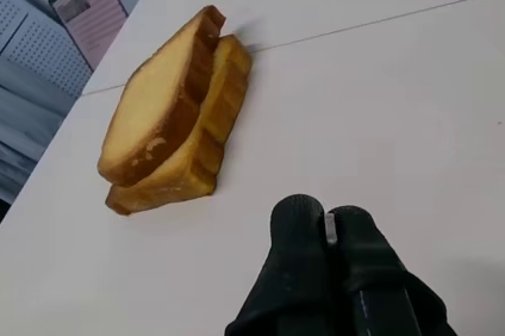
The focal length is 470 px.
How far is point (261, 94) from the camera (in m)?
0.31
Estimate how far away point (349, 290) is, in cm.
6.8
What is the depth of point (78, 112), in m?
0.60
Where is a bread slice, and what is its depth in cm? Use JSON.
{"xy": [155, 117], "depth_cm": 30.5}
